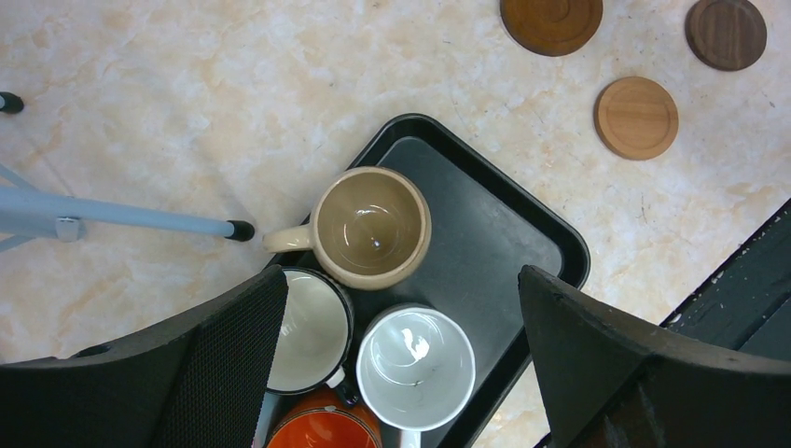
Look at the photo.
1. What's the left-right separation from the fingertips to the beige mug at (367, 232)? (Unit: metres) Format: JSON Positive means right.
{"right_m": -0.032}
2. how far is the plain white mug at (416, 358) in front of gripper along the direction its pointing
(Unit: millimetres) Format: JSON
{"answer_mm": 64}
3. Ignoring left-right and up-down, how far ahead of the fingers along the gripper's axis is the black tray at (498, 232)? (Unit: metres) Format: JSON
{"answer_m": 0.170}
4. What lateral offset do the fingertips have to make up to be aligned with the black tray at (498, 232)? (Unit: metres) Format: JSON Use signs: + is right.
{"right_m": 0.095}
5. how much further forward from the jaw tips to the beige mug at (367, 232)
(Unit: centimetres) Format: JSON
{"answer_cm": 15.1}
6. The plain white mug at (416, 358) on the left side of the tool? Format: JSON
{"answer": false}
